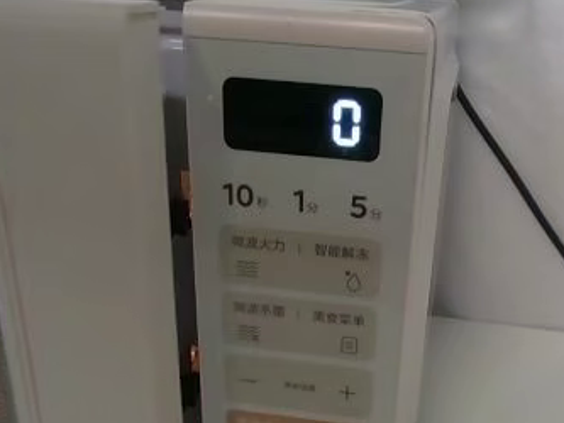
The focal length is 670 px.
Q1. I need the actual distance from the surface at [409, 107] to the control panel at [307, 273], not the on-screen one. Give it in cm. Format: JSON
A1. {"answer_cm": 7.1}

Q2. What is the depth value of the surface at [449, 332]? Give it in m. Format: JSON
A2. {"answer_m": 0.541}

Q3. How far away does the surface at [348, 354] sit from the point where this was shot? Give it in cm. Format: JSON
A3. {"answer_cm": 25.2}

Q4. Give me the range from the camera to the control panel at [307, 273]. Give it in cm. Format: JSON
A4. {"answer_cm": 24.6}

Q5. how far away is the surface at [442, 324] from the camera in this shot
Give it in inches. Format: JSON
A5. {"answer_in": 21.8}

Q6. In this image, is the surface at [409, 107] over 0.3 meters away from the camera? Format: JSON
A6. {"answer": false}

